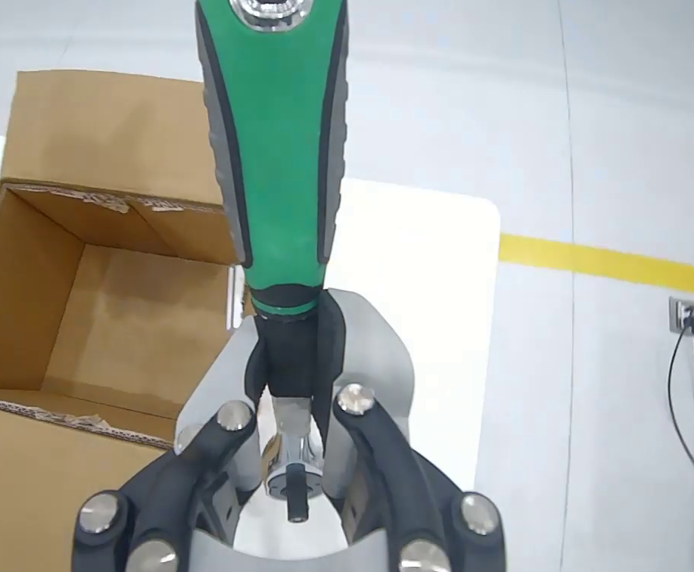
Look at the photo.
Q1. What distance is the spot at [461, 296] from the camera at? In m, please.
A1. 0.512 metres

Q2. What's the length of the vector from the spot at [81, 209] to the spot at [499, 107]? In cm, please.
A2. 150.9 centimetres

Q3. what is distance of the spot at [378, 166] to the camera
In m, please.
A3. 1.362 metres

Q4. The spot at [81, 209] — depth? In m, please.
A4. 0.396 metres

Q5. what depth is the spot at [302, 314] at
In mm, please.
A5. 104 millimetres

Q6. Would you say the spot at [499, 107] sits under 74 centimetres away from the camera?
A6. no

